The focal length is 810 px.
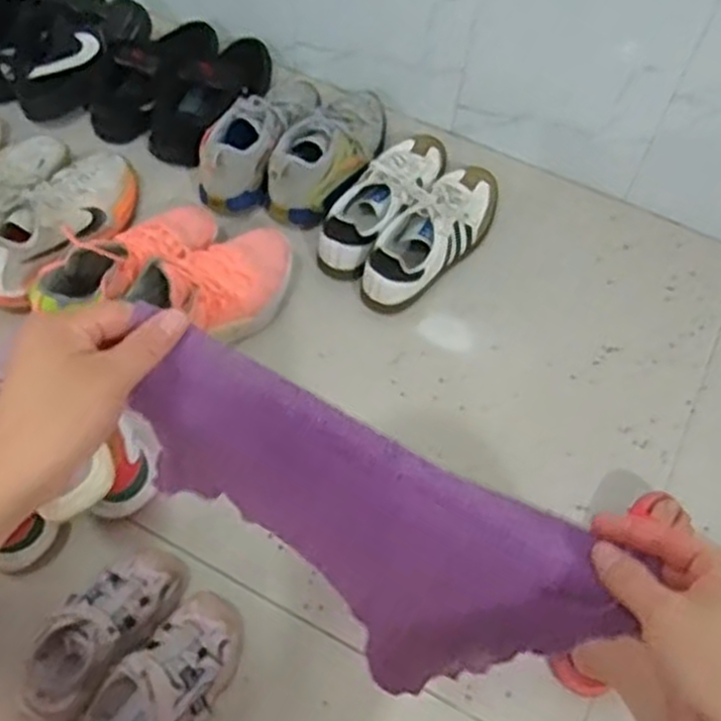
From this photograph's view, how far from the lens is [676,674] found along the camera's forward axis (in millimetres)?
356

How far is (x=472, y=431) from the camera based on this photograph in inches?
42.55

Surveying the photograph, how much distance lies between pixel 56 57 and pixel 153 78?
18.8 cm

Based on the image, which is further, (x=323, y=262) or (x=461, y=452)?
(x=323, y=262)

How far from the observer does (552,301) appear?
1.223 m

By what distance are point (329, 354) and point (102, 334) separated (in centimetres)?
72.4

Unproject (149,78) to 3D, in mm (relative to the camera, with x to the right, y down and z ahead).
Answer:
(-345, -463, 1319)

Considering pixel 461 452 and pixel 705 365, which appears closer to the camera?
pixel 461 452

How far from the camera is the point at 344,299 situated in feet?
3.873

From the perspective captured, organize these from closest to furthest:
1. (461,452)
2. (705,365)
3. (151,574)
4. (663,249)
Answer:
(151,574) < (461,452) < (705,365) < (663,249)

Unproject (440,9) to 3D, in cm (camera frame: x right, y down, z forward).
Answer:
(12.5, -54.6, 124.8)

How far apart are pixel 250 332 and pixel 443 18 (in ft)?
1.921

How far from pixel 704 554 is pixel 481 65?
1049 mm

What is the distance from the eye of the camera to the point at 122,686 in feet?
2.735

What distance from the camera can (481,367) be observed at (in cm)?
115.1

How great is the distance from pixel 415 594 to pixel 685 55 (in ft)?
3.034

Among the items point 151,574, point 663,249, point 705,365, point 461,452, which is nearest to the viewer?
point 151,574

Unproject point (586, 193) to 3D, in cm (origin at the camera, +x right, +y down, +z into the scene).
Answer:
(38.9, -28.8, 138.3)

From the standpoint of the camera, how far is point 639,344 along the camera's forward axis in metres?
1.189

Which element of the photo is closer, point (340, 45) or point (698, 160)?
point (698, 160)

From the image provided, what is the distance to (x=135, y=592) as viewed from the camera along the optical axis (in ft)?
2.900

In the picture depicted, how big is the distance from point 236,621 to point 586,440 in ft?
1.705

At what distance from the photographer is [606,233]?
1.315 meters
